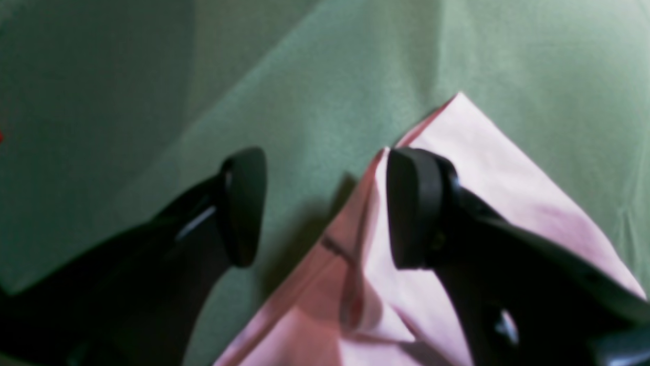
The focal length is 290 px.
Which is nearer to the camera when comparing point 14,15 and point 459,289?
point 459,289

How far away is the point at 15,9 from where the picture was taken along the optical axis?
0.14 meters

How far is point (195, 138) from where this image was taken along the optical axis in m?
0.14

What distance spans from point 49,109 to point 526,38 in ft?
0.95

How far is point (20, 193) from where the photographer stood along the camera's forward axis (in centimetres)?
12.4

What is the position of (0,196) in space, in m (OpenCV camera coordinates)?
(-0.140, 0.006, 0.122)

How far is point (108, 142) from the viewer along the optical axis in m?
0.14

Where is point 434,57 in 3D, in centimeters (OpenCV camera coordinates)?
(7.0, -8.0, 18.1)

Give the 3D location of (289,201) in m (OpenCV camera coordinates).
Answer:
(-0.018, 0.010, 0.146)

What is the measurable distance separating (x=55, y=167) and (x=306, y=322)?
13.4 centimetres

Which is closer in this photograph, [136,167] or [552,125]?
[136,167]

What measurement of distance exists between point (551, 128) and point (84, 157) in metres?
0.27

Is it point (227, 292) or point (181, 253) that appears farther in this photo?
point (227, 292)

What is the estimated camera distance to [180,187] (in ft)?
0.45

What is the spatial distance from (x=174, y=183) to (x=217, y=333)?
0.235ft

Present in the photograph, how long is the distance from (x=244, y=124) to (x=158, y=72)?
0.05 meters

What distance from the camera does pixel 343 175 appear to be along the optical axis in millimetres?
154

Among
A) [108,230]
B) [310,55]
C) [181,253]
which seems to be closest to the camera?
[181,253]

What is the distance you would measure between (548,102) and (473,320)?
18.9 centimetres

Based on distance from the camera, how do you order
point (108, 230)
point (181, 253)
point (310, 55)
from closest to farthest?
1. point (181, 253)
2. point (108, 230)
3. point (310, 55)

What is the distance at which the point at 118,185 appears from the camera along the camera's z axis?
0.433 feet

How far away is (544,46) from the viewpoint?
0.665 ft

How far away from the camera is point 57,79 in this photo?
5.35 inches
